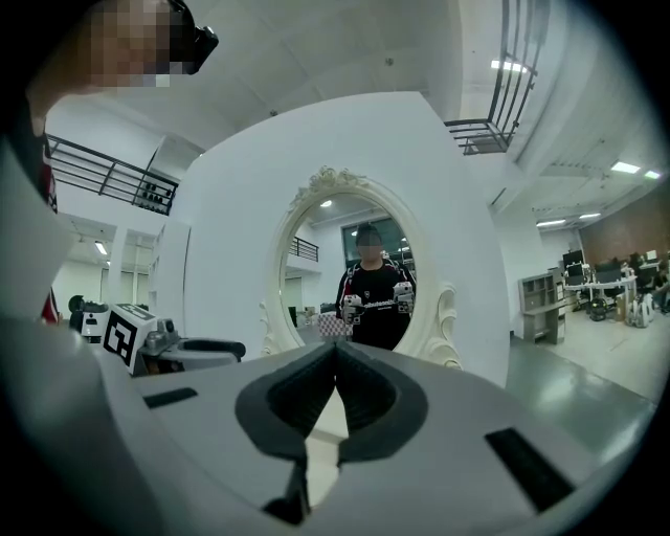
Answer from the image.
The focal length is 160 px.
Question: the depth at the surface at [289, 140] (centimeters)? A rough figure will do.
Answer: 67 centimeters

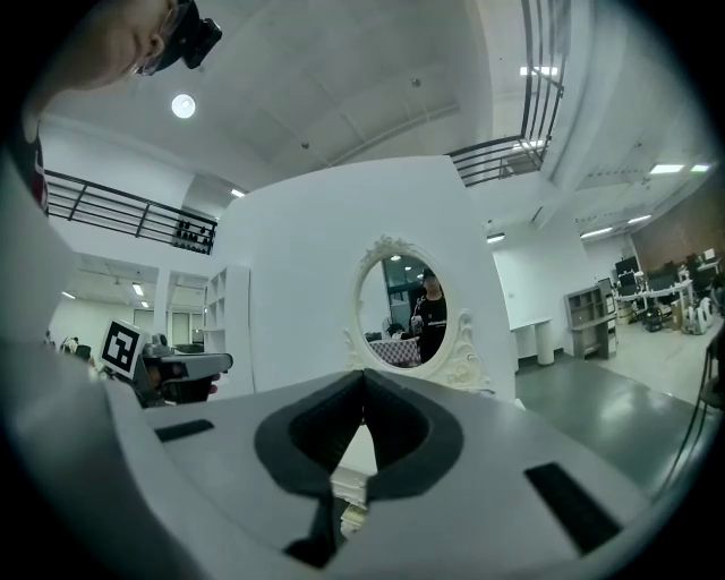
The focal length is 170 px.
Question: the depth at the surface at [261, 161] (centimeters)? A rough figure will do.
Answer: 408 centimeters

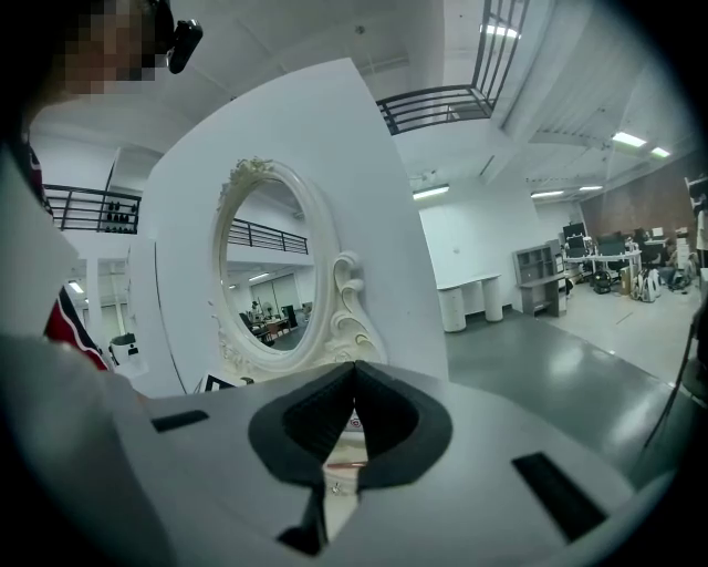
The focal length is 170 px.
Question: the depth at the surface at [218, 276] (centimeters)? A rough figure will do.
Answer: 54 centimeters

